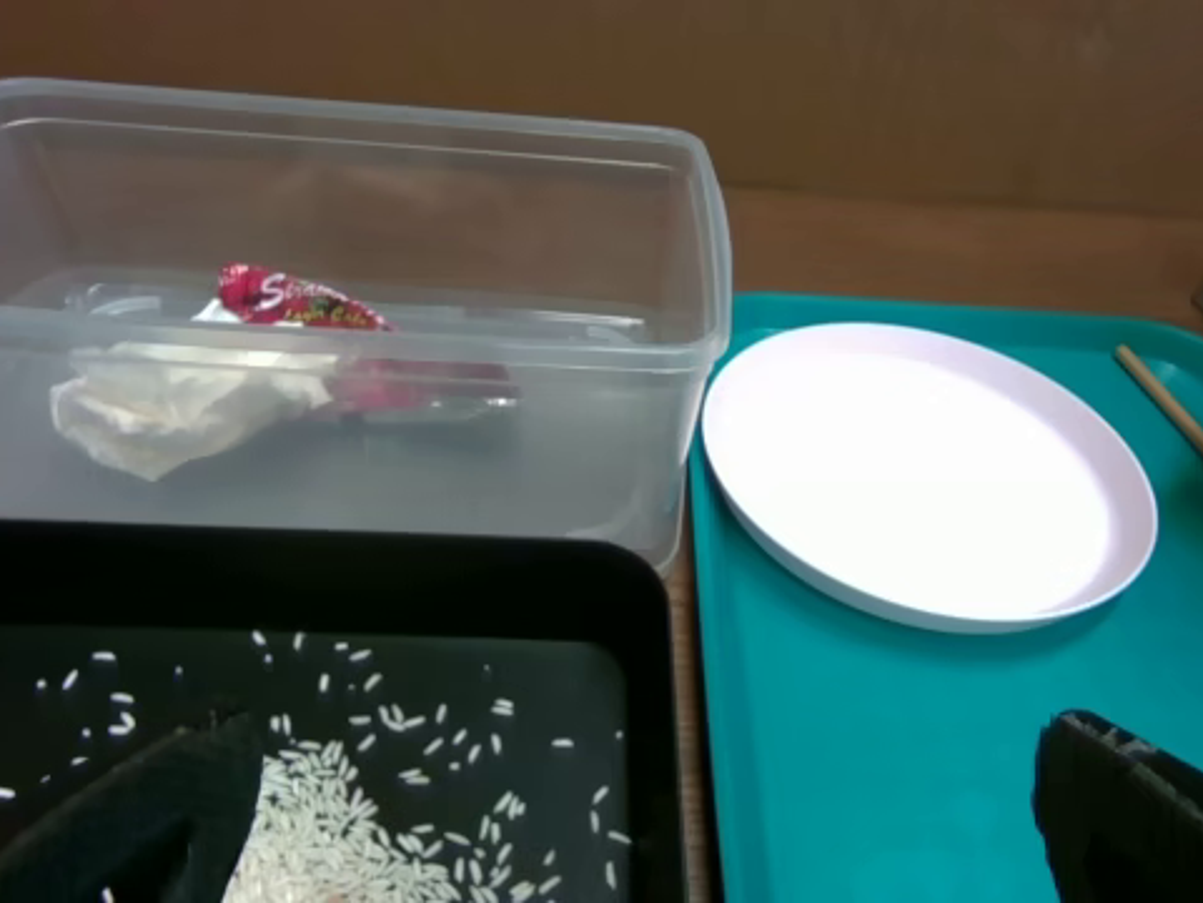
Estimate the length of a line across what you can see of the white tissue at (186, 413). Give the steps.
Actual size ≈ 7.7 cm
Edge pixels: (50, 405), (282, 420)
Size in the image = √((282 - 50)² + (420 - 405)²) = 232 px
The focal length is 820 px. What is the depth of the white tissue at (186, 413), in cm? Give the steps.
Distance = focal length × actual size / size in the image = 820 × 7.7 / 232 = 27.2 cm
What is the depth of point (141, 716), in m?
0.241
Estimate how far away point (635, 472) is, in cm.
27.6
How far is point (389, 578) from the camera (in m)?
0.259
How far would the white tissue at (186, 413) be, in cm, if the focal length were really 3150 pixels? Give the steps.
Distance = focal length × actual size / size in the image = 3150 × 7.7 / 232 = 104.5 cm
